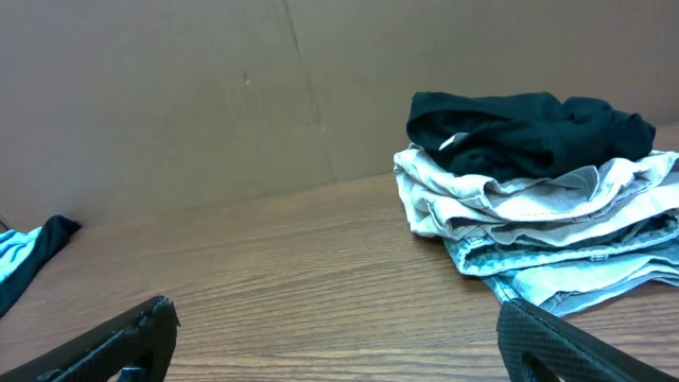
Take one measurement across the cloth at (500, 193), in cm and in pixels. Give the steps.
Actual size ≈ 25.9 cm
Opposite edges: (399, 191), (628, 197)
Size in pixels = √((628 − 399)² + (197 − 191)²) = 229 px
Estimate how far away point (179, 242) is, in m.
0.602
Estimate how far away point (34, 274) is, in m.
0.634
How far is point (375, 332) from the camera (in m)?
0.322
